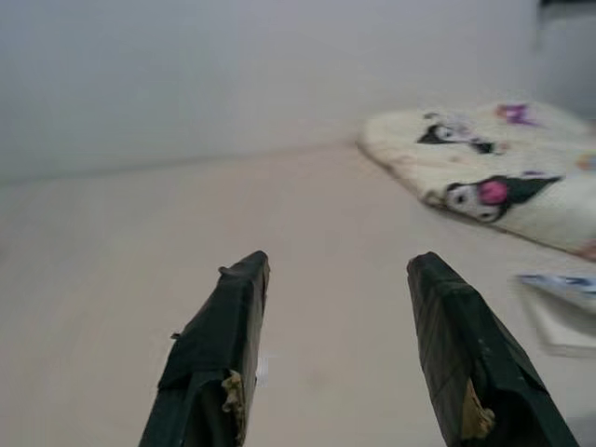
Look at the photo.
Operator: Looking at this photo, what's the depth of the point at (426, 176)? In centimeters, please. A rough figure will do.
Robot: I'd say 88 centimeters.
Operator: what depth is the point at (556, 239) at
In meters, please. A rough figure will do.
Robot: Around 0.71 meters.
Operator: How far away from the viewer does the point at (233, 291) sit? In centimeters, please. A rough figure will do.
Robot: 8 centimeters or so.
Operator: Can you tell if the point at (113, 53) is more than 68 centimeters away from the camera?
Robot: yes
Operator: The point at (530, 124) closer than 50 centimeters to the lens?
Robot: no
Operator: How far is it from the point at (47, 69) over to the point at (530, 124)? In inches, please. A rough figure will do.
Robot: Somewhere around 51 inches.
